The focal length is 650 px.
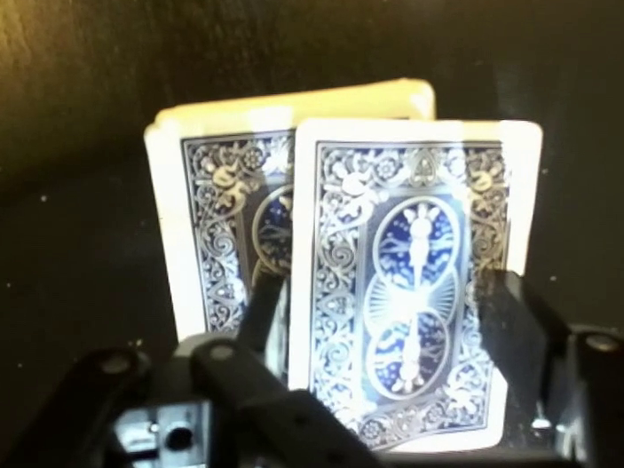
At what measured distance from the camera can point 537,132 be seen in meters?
0.165

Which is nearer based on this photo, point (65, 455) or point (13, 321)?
point (65, 455)

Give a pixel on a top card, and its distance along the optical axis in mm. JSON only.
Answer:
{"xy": [341, 264], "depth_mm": 159}

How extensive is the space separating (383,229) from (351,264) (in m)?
0.011

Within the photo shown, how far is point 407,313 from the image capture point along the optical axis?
0.164 meters

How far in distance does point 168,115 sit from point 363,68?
0.049 metres

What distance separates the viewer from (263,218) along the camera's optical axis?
0.159 meters

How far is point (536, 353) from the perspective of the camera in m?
0.156

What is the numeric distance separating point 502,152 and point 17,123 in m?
0.119

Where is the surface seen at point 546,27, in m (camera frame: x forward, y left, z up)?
(0.159, -0.056, 0.049)

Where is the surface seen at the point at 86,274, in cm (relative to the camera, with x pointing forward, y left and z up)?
(16.7, 5.9, -1.1)

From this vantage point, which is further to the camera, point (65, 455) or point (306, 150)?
point (306, 150)

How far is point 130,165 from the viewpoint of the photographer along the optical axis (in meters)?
0.160

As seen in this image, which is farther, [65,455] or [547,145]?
[547,145]

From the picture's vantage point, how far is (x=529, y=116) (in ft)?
0.539

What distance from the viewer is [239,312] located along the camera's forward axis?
0.457ft

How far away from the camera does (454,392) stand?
0.173m

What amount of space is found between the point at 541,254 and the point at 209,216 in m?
0.087
